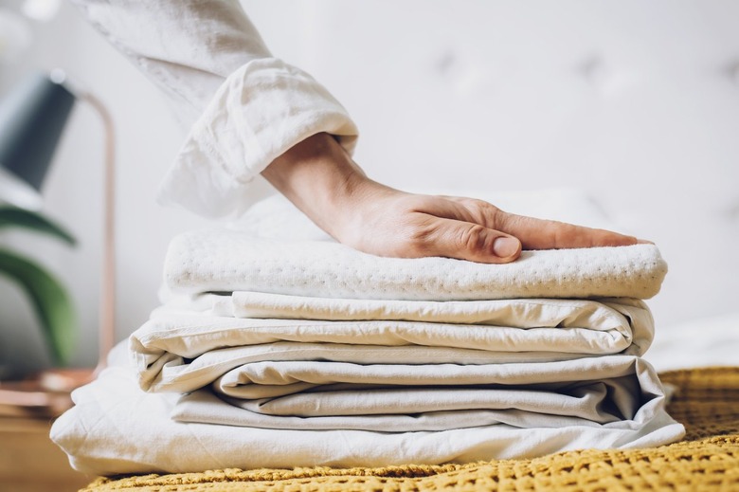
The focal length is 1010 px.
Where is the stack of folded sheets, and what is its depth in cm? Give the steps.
Pixel: (374, 358)
Endpoints: (76, 391), (649, 339)
Size in the image = √((649 - 76)² + (391 - 339)²) = 575 px
True size ≈ 34.5 cm
Depth = focal length × true size / size in the image = 1010 × 34.5 / 575 = 60.6 cm
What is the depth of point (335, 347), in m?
0.605
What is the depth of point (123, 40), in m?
0.747
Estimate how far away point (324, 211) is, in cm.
68.1
